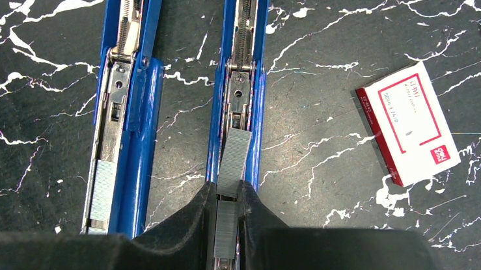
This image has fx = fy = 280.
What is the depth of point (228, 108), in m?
0.156
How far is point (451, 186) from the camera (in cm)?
18.7
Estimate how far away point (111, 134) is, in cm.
16.1
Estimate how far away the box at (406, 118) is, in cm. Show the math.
True size: about 6.8 cm
Edge pixels: (388, 75), (430, 176)
Size in the image = sqrt((430 - 388)^2 + (176 - 75)^2) = 109 px
Distance = focal length * true size / size in the image = 280 * 6.8 / 109 = 17.5 cm
